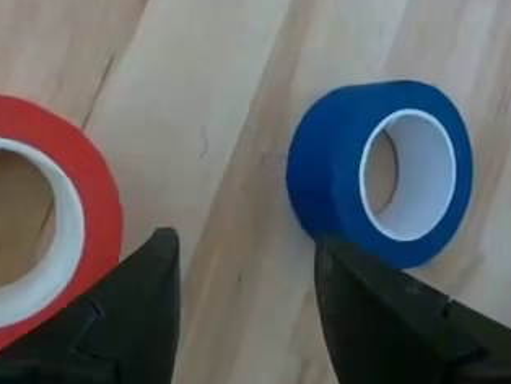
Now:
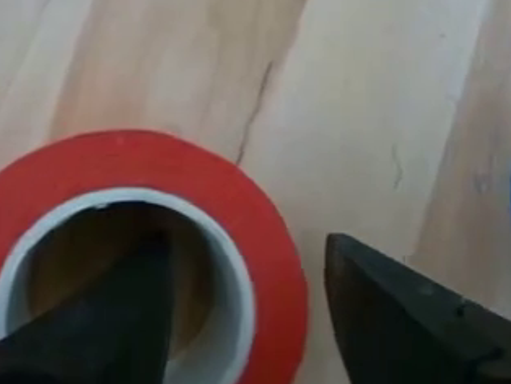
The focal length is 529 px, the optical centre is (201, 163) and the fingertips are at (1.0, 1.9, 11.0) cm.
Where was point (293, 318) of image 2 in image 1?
[112, 239]
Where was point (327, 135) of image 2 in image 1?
[153, 114]
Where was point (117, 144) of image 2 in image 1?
out of view
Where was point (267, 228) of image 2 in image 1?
[100, 179]
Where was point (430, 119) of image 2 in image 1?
[231, 109]
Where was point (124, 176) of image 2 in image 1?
out of view
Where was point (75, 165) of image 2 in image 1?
out of view
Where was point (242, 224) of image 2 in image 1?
[81, 174]
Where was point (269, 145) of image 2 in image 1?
[108, 118]
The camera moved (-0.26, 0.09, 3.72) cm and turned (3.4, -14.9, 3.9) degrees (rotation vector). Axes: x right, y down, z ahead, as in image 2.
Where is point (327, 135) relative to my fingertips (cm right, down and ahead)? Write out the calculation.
Same point in image 1: (153, 114)
Lens distortion: small
Without the rotation = (153, 114) rotated by (-3.4, 14.9, -3.9) degrees = (289, 144)
Disparity in x = 289 - 327 = -38 px
Pixels from centre = 289 - 201 = 88 px
Depth = (focal length * move right - pixels from centre * move ahead) / disparity = (529 * (-0.26) - 88 * 3.72) / (-38) = (-137.54 - 327.36) / (-38) = -464.9 / (-38) = 12.2 cm
Right of the camera = (x - centre x) * depth / focal length = (327 - 201) * 12.2 / 529 = 2.9 cm
Down from the camera = (y - centre y) * depth / focal length = (135 - 163) * 12.2 / 529 = -0.6 cm
Offset = (right, down, depth) - fingertips = (2.9, -0.6, 12.2) - (1.0, 1.9, 11.0) = (1.9, -2.5, 1.2) cm
Is that point where the fingertips would close? no
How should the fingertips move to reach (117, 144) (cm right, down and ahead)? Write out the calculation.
Same point in image 1: out of view, so can't triangulate
Depth by eye ~ 10.6 cm
Right of the camera = (x - centre x) * depth / focal length = (117 - 201) * 10.6 / 529 = -1.7 cm
Down from the camera = (y - centre y) * depth / focal length = (144 - 163) * 10.6 / 529 = -0.4 cm
Offset = (right, down, depth) - fingertips = (-1.7, -0.4, 10.6) - (1.0, 1.9, 11.0) = (-2.7, -2.3, -0.4) cm
Is that point where the fingertips would close? no
